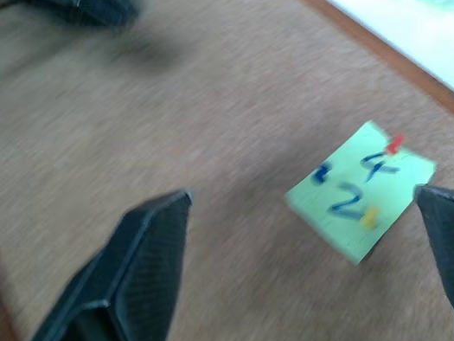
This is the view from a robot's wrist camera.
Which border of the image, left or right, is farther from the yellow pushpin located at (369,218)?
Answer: left
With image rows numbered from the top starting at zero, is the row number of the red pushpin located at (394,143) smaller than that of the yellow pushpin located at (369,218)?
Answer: yes
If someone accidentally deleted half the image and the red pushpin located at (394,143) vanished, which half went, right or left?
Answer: right
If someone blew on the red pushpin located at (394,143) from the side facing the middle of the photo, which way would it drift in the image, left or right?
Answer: right
